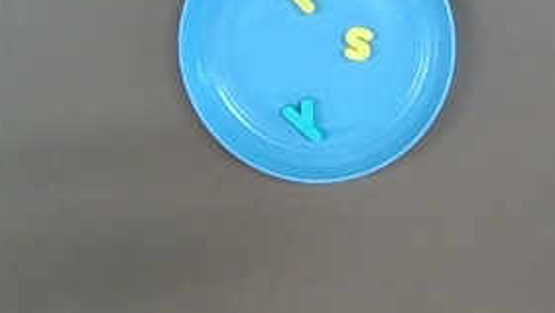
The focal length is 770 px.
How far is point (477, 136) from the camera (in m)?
0.571
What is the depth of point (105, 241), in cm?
58.8
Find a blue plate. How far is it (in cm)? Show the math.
Pixel: (321, 81)
Edges: (180, 45), (455, 45)
Apparent size = 455 − 180 = 275 px
Real size ≈ 19.7 cm
Distance = focal length × real size ÷ apparent size = 770 × 19.7 ÷ 275 = 55.2 cm
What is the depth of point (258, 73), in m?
0.564
